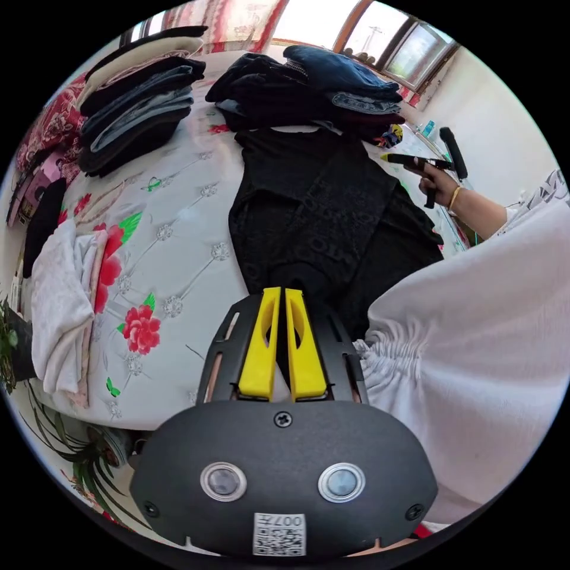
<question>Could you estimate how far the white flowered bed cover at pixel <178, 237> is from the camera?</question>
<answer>Approximately 25.5 cm.</answer>
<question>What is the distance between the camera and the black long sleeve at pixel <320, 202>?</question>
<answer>Looks like 32.2 cm.</answer>
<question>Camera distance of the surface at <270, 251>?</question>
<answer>28.2 cm or so.</answer>
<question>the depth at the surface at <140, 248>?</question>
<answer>Depth: 23.4 cm.</answer>
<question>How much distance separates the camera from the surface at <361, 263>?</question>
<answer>Roughly 31.5 cm from the viewpoint.</answer>
